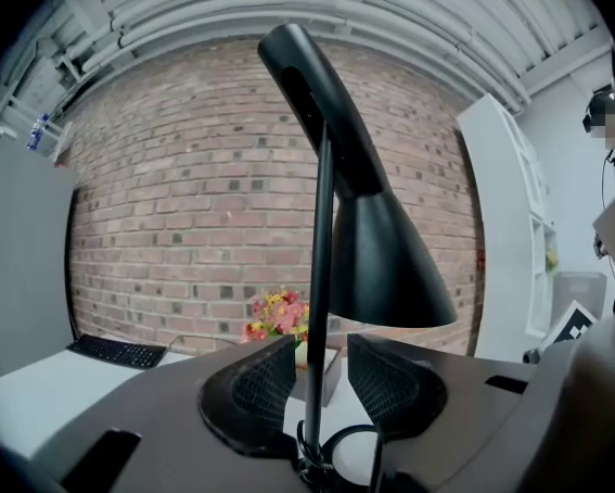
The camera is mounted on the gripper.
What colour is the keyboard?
The keyboard is black.

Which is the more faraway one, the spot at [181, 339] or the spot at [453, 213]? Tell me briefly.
The spot at [453, 213] lies farther out.

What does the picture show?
A wide-angle view from a gripper shows its dark fingers around the stem of a desk lamp, with flowers, a keyboard and a brick wall behind.

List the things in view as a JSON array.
["lamp", "gripper fingers", "flowers", "keyboard", "brick wall", "white shelf", "ceiling pipes", "white table"]

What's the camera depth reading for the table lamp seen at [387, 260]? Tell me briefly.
9.4 centimetres.

